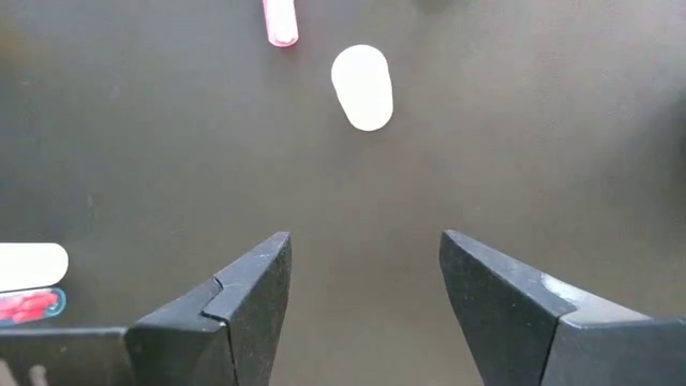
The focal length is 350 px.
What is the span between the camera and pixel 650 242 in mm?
208

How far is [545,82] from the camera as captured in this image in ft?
0.765

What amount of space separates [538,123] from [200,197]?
0.246m

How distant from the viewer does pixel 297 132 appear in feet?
0.853

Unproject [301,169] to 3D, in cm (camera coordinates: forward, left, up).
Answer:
(25.5, 2.9, 1.7)

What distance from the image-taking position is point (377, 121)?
0.787ft

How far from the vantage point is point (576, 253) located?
0.214 meters

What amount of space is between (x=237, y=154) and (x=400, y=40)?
14.9 centimetres

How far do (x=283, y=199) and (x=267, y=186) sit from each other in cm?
1.7

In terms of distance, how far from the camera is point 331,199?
247 mm

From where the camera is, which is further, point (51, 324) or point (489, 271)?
point (51, 324)

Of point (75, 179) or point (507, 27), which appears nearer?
point (507, 27)

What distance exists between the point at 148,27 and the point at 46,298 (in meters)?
0.234

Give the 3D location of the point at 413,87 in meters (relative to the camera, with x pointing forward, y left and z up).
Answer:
(0.249, -0.051, 0.076)

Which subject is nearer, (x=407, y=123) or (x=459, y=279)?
(x=459, y=279)

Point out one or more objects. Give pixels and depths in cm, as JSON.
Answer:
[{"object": "white bottle", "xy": [362, 86], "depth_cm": 19.3}]

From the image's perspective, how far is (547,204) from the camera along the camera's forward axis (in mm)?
221

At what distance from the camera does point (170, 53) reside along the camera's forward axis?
0.958ft
